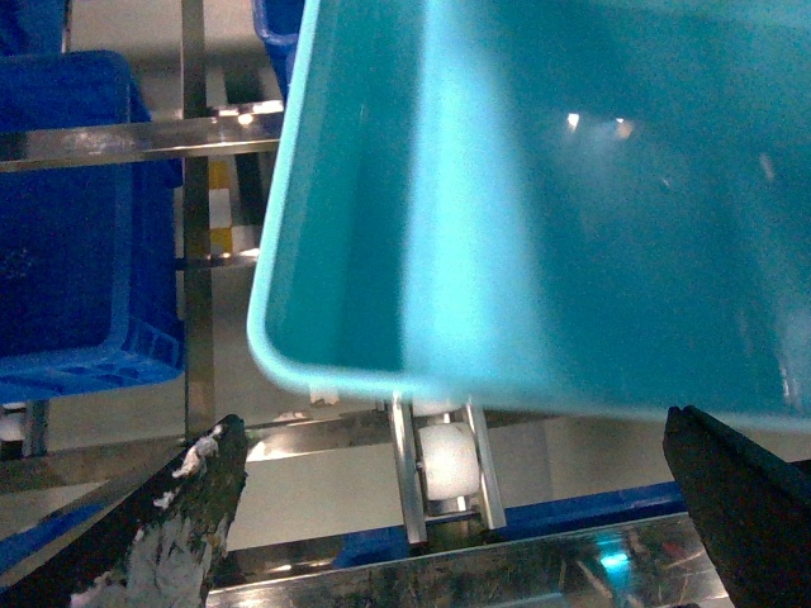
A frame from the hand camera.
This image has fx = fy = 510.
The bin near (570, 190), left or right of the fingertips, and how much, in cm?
6.8 cm right
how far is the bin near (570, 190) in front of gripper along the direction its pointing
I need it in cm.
approximately 16.6 cm
